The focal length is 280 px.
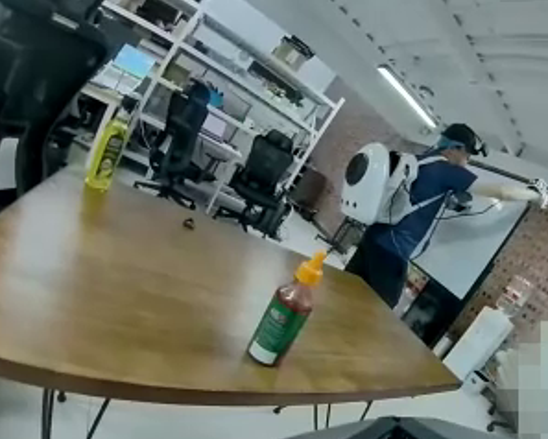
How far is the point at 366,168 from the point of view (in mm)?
1342

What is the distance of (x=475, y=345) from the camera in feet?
6.522

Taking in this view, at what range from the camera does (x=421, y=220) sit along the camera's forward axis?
1.299 metres

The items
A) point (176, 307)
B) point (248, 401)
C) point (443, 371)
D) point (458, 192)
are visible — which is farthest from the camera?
point (458, 192)

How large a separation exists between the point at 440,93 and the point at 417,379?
399.8 centimetres

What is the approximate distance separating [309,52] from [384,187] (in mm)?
2647

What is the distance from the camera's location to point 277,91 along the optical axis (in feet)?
11.242

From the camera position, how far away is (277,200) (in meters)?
3.316

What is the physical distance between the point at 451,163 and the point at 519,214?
553 mm

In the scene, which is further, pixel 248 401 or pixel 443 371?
pixel 443 371

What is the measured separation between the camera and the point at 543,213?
2.193m

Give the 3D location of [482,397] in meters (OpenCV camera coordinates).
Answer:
(1.885, 1.711, 1.779)

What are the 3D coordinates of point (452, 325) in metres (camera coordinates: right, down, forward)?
(2.008, 1.207, 2.591)

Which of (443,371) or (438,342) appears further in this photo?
(438,342)

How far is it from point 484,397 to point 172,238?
115.50 inches

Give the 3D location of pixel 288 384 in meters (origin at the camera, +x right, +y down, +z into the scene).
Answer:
(0.006, 0.223, 0.350)

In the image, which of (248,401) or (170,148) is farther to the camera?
(170,148)

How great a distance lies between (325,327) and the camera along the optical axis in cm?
54.9

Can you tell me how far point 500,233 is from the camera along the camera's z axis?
127.4 centimetres

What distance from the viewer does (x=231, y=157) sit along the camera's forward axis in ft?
9.979

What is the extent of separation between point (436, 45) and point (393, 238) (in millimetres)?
2653

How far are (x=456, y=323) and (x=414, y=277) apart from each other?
2.551 ft

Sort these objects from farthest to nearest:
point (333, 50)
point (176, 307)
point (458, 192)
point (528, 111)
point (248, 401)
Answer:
1. point (333, 50)
2. point (528, 111)
3. point (458, 192)
4. point (176, 307)
5. point (248, 401)
